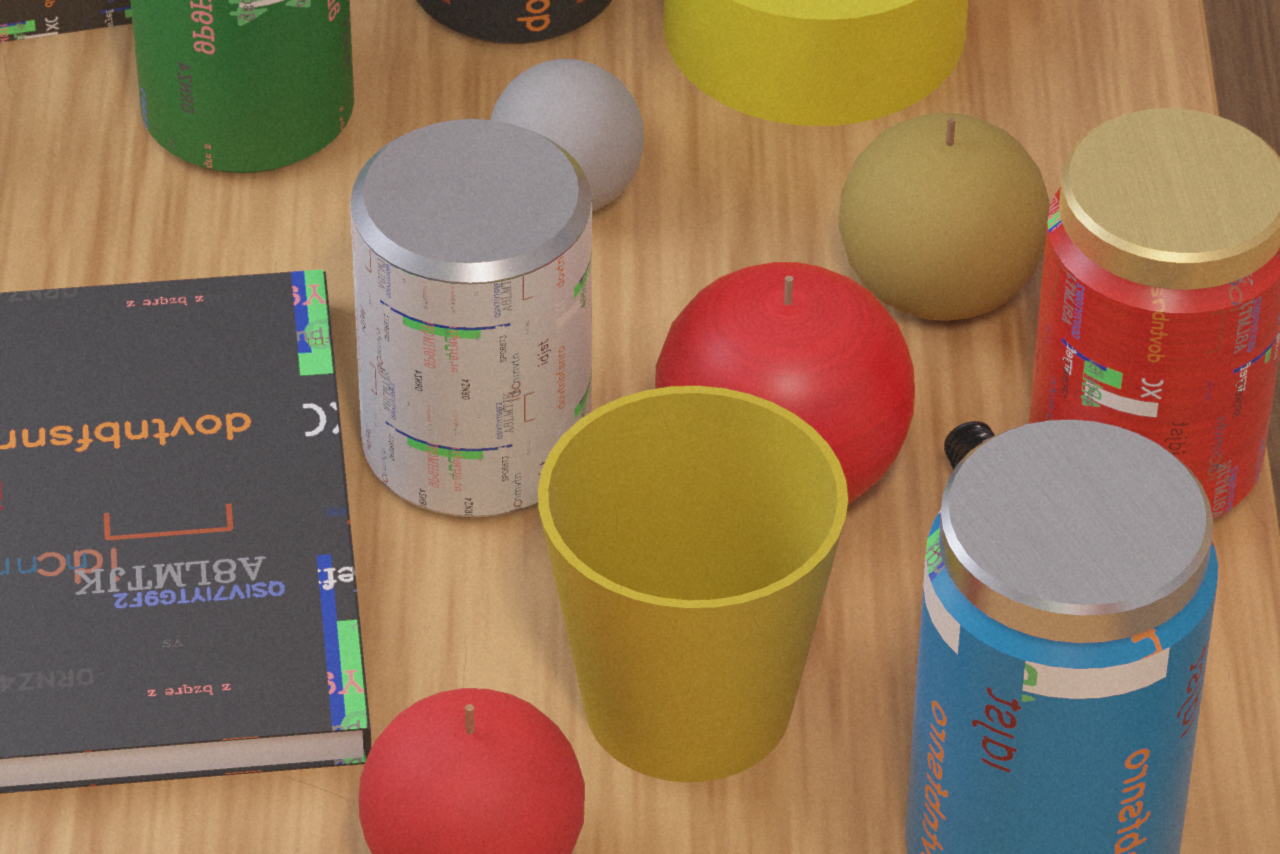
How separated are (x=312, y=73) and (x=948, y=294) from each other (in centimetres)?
23.1

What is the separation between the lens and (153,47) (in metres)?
1.563

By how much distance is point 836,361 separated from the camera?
1.430 meters

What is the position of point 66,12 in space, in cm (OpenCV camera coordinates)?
(-20.2, -14.6, 163.8)

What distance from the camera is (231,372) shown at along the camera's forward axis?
4.924ft

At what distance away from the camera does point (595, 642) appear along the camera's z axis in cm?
136.1

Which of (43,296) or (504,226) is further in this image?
(43,296)

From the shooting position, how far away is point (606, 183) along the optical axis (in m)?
1.553

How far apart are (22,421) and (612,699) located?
0.758 ft

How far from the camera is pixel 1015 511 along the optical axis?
1.279 meters

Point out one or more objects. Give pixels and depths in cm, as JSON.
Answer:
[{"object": "can", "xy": [471, 312], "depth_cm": 141.0}, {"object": "jar", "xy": [1061, 647], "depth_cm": 126.5}]

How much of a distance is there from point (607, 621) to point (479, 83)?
336mm

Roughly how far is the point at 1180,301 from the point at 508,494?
223 millimetres

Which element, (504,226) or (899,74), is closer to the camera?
(504,226)

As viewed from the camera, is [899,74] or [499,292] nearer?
[499,292]

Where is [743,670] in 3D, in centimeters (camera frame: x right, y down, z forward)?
(3.0, 7.1, 135.8)

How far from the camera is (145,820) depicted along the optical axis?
4.556 ft

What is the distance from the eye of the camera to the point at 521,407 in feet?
4.735
